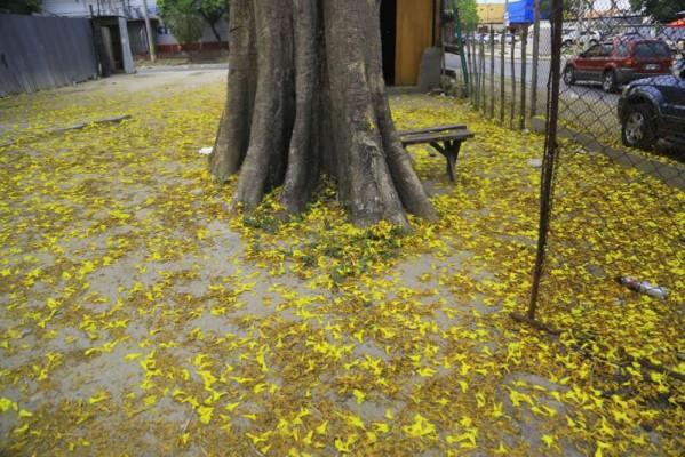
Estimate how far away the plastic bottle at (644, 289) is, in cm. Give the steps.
Edges: (615, 278), (667, 294)
Physical span ≈ 42.0 cm
Span in pixels = √((667 - 615)² + (294 - 278)²) = 54 px
Focal length ≈ 490 px
Depth = focal length × physical span / span in pixels = 490 × 42.0 / 54 = 381.1 cm
